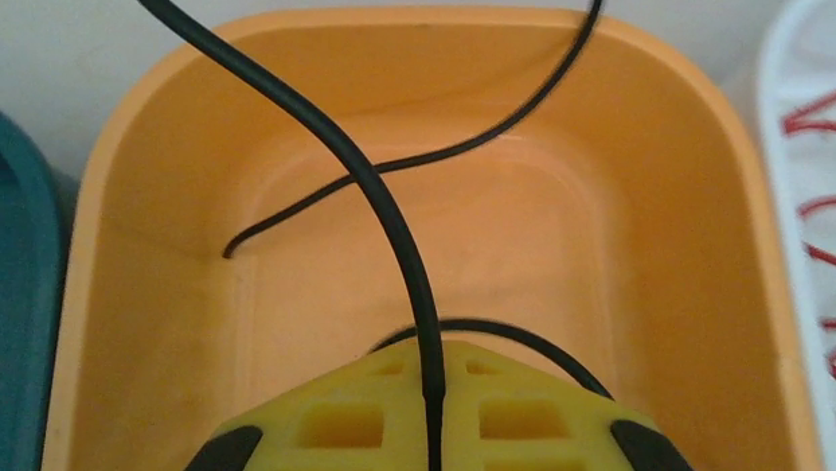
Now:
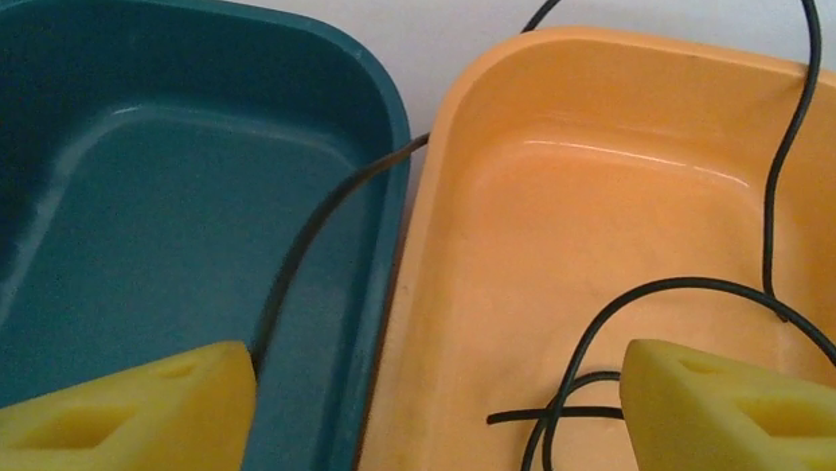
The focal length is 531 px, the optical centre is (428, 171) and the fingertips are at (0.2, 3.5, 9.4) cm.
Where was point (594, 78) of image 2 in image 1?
[321, 68]
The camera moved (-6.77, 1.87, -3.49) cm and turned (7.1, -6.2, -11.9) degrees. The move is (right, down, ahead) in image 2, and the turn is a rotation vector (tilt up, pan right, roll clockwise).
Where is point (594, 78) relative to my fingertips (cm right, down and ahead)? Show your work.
In image 1: (321, 68)
Lens distortion: small
Without the rotation = (321, 68) rotated by (-7.1, 6.2, 11.9) degrees = (397, 122)
Parallax in x = 397 - 594 = -197 px
Pixels from centre = 397 - 428 = -31 px
Depth = (focal length * move right - pixels from centre * move ahead) / parallax = (531 * (-6.77) - (-31) * (-3.49)) / (-197) = (-3594.87 - 108.19) / (-197) = -3703.06 / (-197) = 18.8 cm
Right of the camera = (x - centre x) * depth / focal length = (594 - 428) * 18.8 / 531 = 5.9 cm
Down from the camera = (y - centre y) * depth / focal length = (78 - 171) * 18.8 / 531 = -3.3 cm
From the fingertips = (right, down, depth) - fingertips = (5.9, -3.3, 18.8) - (0.2, 3.5, 9.4) = (5.7, -6.8, 9.4) cm
Between the fingers? no
